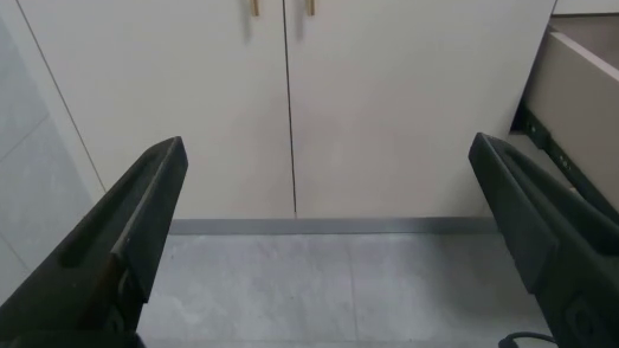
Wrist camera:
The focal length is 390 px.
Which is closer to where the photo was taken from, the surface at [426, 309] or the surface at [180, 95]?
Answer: The surface at [180, 95].
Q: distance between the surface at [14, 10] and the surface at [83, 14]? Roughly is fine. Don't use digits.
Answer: One hundred one millimetres.
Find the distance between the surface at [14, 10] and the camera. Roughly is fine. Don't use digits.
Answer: Five hundred fifty-five millimetres.
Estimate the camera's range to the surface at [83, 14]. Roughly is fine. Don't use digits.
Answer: Five hundred sixty-six millimetres.
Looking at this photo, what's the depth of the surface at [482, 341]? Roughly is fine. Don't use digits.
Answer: Seven hundred eighty-two millimetres.
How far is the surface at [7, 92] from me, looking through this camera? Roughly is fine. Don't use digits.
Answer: Five hundred seventy-two millimetres.
